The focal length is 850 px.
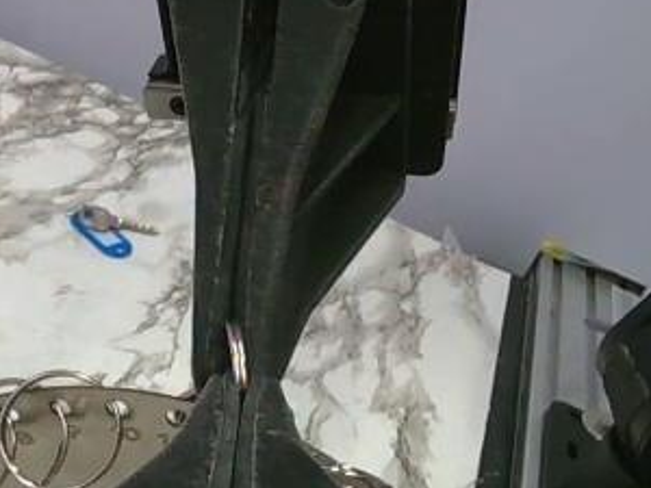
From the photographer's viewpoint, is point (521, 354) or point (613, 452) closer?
point (613, 452)

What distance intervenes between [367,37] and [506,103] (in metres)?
0.520

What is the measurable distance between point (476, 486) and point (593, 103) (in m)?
0.332

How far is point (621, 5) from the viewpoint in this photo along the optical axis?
0.627m

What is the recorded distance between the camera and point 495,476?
482mm

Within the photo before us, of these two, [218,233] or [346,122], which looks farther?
[346,122]

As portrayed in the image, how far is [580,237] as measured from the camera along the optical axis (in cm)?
71.8

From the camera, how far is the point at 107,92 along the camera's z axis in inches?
27.32

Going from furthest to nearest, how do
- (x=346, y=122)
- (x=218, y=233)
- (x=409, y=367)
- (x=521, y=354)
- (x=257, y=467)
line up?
(x=521, y=354) → (x=409, y=367) → (x=346, y=122) → (x=218, y=233) → (x=257, y=467)

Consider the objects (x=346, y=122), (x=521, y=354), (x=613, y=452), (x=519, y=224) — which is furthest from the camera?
(x=519, y=224)

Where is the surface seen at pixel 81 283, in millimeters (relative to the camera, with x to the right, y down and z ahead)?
(-142, 23, 488)

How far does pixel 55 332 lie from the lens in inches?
17.62

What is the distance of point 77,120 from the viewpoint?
2.090 feet

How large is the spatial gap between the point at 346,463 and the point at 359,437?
0.075 ft

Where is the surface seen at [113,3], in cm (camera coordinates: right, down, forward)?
(-17.8, -20.1, 71.4)

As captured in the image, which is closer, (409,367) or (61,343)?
(61,343)

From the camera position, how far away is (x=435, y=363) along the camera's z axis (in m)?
0.549

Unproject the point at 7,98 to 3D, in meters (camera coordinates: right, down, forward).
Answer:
(-0.237, -0.108, 0.628)

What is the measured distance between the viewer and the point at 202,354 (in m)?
0.155

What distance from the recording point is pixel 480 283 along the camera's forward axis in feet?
2.148

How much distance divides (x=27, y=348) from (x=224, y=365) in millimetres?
310

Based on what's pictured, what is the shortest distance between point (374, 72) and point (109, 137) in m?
0.479

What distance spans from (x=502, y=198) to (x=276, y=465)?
63.7 cm
